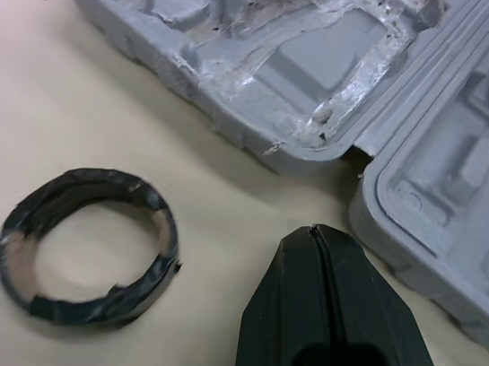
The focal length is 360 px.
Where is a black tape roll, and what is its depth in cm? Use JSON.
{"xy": [78, 187], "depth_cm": 9.8}
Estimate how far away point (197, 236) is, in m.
0.107
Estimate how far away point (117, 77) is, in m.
0.127
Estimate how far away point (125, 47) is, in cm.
12.2
